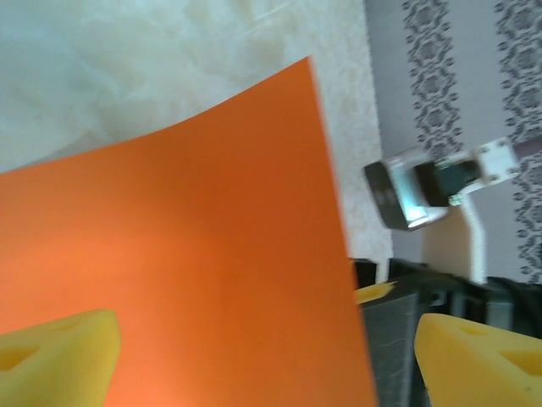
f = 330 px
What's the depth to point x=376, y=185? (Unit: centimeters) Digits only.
17.7

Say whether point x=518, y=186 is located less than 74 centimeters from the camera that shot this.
Yes

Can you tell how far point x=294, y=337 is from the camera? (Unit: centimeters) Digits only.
12.6

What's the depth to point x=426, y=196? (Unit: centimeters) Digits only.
15.5

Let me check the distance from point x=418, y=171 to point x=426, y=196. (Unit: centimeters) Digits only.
1.2

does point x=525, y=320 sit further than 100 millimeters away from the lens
Yes

